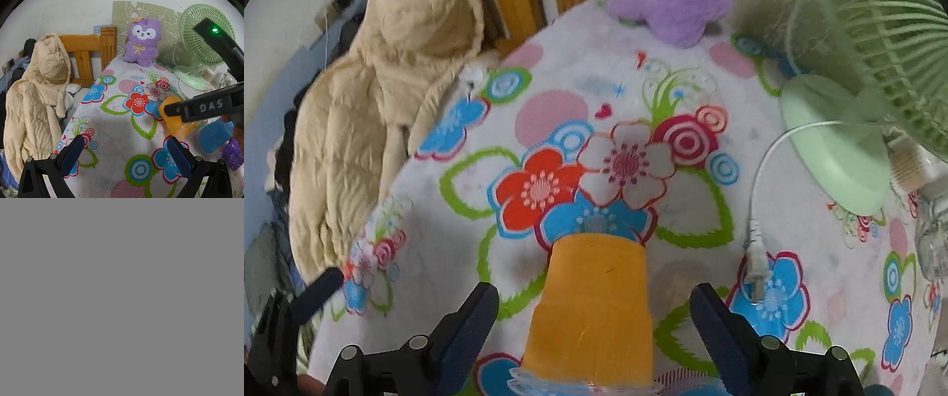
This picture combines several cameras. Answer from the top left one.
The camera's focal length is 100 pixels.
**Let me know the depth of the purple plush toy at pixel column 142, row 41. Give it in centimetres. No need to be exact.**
Approx. 32 centimeters.

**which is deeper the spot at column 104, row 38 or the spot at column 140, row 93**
The spot at column 104, row 38.

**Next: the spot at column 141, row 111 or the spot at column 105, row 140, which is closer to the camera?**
The spot at column 105, row 140.

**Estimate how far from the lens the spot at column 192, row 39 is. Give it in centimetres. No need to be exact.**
Approx. 19 centimeters.

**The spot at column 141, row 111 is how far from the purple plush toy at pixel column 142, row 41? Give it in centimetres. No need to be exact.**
Approx. 27 centimeters.

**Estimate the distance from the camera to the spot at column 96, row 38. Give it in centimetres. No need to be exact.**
Approx. 39 centimeters.

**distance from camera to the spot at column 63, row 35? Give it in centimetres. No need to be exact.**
Approx. 40 centimeters.

